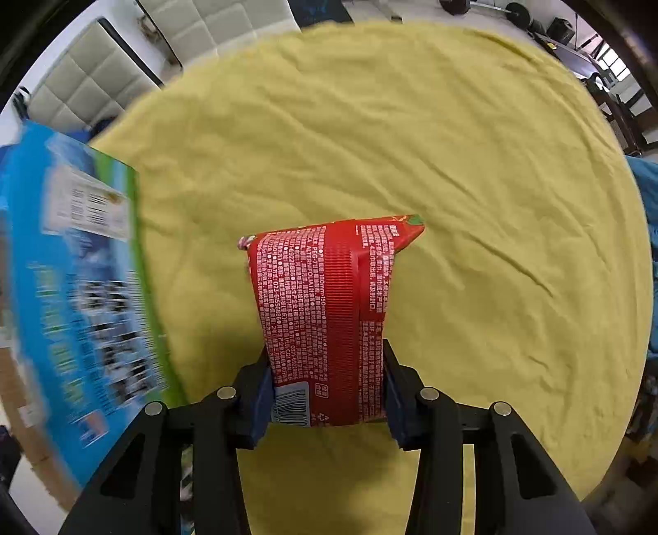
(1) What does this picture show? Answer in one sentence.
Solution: A black two-fingered gripper is positioned at a red snack-style packet over a surface covered with yellow cloth.
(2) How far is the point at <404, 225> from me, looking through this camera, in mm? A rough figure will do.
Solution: Estimated at 91 mm.
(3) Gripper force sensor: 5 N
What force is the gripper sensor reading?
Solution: 5 N
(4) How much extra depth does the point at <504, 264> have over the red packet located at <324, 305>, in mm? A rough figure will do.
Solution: Around 27 mm deeper.
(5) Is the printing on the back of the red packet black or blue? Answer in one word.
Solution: White
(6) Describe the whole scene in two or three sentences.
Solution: A wide-angle view looks down on a round-looking surface covered by a wrinkled yellow cloth, with a red printed packet at the tips of a black gripper. A blue and green printed package lies on the left, and pale quilted chairs stand behind it. Some exercise weights are visible on the floor in the background at the top right.
